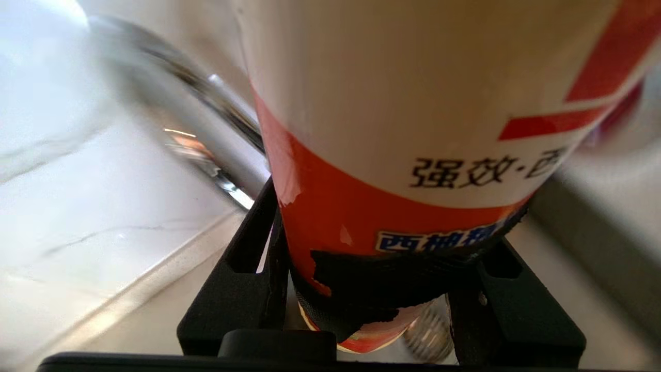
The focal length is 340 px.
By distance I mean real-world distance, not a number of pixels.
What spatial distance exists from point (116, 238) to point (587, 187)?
0.61m

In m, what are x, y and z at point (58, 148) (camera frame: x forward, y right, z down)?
(0.380, -0.313, -0.049)

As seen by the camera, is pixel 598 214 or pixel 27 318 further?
pixel 27 318

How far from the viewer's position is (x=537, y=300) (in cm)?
7.9

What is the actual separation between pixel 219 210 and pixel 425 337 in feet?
1.30

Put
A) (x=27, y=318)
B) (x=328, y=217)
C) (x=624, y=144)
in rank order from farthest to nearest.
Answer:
(x=27, y=318) → (x=624, y=144) → (x=328, y=217)

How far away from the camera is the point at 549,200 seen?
0.43 meters

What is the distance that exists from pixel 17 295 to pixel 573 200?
0.78 m

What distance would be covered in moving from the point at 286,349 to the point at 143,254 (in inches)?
22.27

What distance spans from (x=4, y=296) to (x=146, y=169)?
0.33 meters

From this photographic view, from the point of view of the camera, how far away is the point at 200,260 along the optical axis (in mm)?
582

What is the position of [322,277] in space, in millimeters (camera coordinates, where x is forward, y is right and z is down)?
(88, -2, 23)

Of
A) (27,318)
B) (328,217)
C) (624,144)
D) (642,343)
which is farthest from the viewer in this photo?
(27,318)

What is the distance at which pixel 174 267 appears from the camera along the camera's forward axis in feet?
1.90

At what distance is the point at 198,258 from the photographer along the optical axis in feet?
1.90

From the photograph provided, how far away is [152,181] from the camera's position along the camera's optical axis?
17.70 inches

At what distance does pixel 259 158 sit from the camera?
215 millimetres

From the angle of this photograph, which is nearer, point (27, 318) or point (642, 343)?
point (642, 343)

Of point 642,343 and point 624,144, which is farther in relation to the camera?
point 642,343

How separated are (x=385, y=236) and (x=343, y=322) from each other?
1.86 inches

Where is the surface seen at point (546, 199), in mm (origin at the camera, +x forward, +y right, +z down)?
(437, 282, 11)

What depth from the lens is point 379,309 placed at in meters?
0.09

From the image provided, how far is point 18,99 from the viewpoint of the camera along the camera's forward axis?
33.5 centimetres
